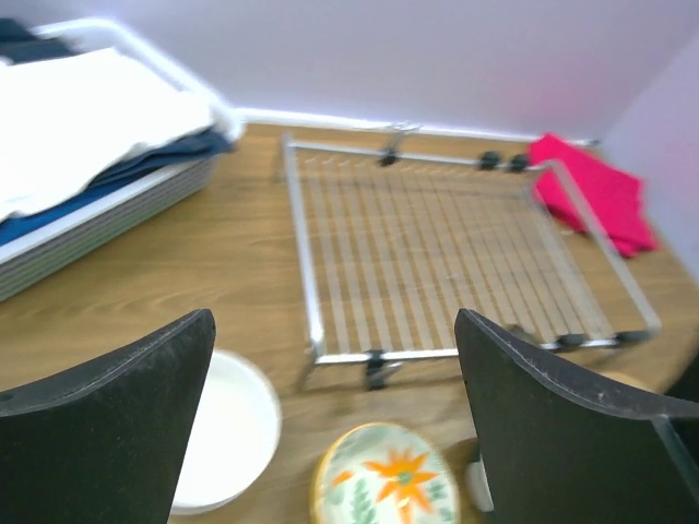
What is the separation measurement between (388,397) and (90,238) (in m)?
0.350

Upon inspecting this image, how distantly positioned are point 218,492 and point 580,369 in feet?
0.944

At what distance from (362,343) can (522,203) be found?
415 mm

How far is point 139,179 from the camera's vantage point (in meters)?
0.408

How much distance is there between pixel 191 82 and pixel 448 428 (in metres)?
0.499

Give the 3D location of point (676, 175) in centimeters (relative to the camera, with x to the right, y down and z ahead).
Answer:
(60.7, -17.2, 79.1)

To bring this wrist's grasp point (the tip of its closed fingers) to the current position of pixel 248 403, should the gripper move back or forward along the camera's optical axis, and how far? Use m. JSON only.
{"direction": "forward", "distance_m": 0.215}

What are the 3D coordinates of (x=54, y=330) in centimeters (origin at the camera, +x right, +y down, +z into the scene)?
(-28.8, 6.1, 40.9)

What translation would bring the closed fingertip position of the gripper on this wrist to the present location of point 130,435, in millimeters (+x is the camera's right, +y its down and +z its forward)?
(-43, 19, -55)

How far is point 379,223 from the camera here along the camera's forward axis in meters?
0.608

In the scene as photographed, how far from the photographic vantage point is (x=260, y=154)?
623mm

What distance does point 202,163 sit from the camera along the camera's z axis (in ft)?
1.583

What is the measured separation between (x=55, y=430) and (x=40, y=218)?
35.8 cm

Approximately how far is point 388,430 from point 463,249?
0.326m

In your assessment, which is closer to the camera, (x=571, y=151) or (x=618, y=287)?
(x=618, y=287)

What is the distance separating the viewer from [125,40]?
0.528 meters

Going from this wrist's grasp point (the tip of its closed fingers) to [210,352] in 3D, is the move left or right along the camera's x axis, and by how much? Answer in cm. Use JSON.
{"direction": "left", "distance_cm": 4.2}

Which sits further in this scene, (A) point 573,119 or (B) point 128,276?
(A) point 573,119

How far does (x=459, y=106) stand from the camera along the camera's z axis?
773mm

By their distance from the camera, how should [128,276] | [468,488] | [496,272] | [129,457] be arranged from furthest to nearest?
[496,272] → [128,276] → [468,488] → [129,457]

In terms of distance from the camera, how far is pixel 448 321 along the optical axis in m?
0.543

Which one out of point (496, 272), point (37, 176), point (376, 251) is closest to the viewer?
point (37, 176)

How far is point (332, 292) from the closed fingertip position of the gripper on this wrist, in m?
0.372

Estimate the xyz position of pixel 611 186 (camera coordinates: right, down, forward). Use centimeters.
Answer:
(49.2, -15.4, 80.6)

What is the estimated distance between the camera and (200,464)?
0.357 m

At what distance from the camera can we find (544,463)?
0.083 m
